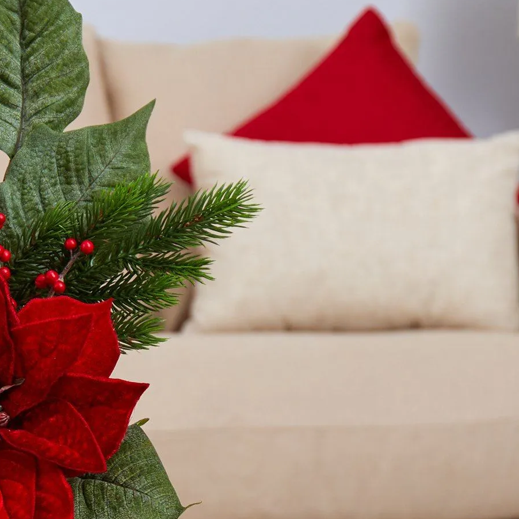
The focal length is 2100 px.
Judging by the image, how wide do you think the pine sprig located at 129,249 is? I need it in cm. Answer: Somewhere near 9 cm.
Quick question, how long is the pine sprig located at 129,249? I need it in cm. Answer: Best guess, 14 cm.
camera to the pine sprig located at 129,249 distance pls
I need it in cm. Answer: Looks like 118 cm.
Distance of the red throw pillow located at 355,102 from the lens? I need it in cm. Answer: 239 cm, roughly.
